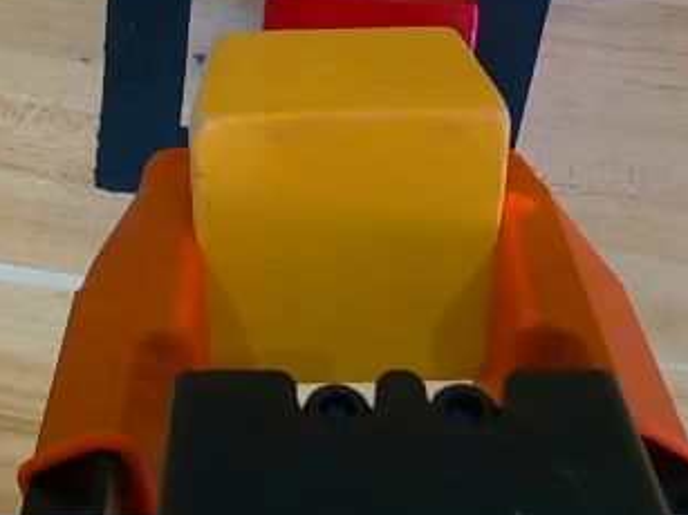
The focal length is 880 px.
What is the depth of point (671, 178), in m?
0.214
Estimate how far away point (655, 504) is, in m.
0.070
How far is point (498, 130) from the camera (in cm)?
11.3
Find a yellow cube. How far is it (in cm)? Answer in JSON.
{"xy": [348, 146], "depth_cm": 11.3}
